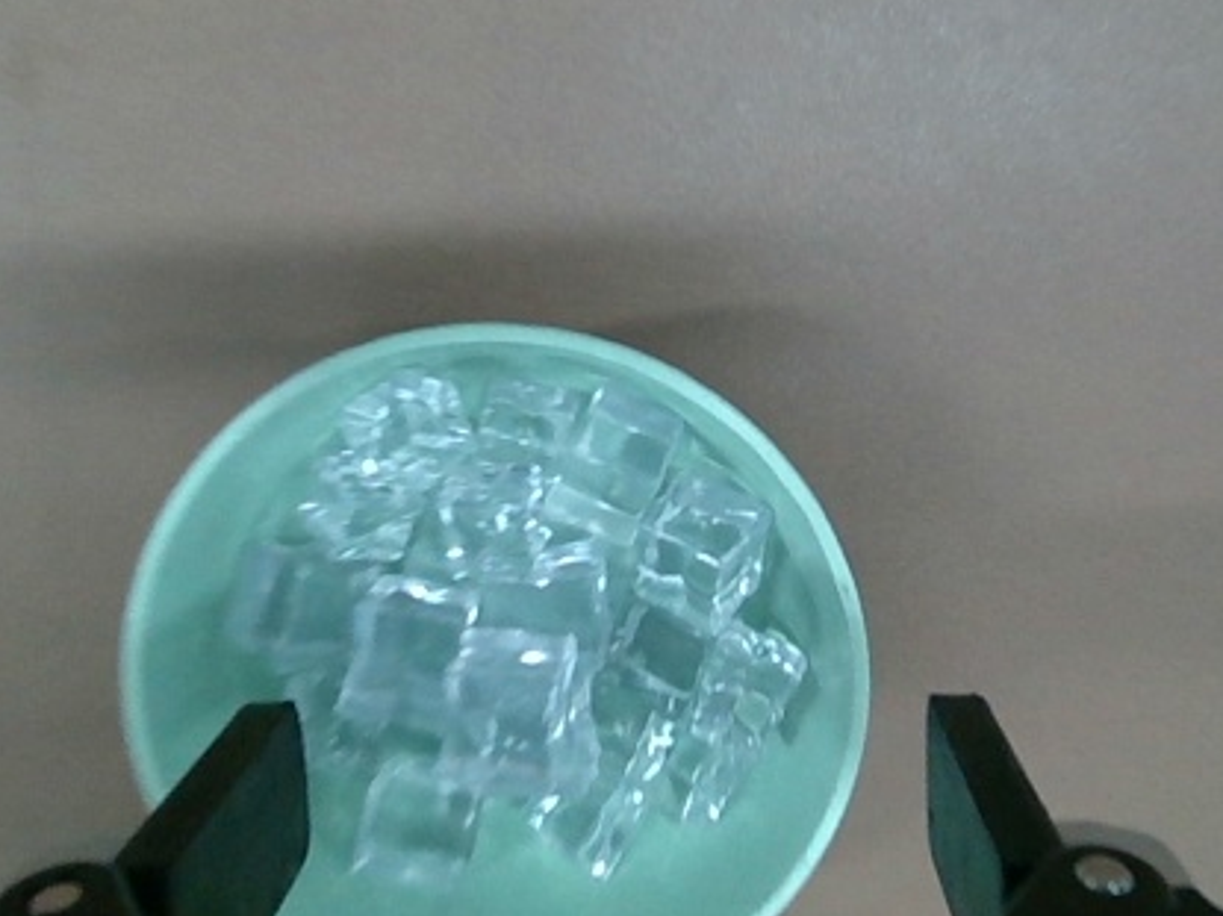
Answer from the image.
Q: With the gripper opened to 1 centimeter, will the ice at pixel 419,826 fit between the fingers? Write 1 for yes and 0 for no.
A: 0
